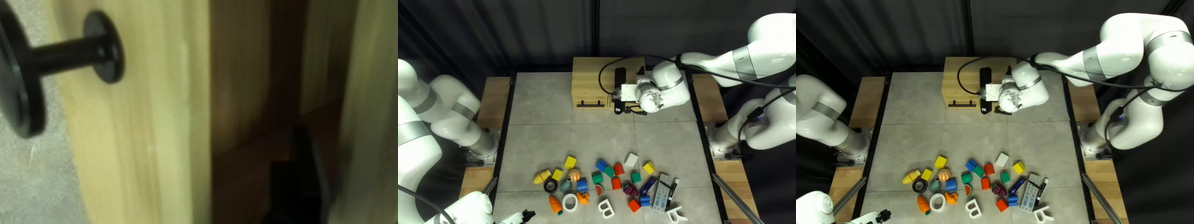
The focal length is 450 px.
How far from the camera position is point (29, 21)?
22.2 centimetres

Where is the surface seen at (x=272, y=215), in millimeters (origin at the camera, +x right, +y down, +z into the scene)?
(18, 25, 107)

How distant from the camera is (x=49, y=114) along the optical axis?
245mm

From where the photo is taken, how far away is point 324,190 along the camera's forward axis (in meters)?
0.111

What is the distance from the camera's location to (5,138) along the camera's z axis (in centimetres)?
23.6

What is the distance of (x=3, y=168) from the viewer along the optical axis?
24.1cm

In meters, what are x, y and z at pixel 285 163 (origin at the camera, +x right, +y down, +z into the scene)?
(0.026, 0.016, 0.134)

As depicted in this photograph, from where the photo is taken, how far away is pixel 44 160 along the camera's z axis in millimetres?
253

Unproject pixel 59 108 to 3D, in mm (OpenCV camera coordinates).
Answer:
(-73, -2, 247)

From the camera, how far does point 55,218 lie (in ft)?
0.888

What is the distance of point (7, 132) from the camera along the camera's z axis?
9.28 inches

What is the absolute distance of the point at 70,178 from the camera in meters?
0.268

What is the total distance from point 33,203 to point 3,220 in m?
0.016
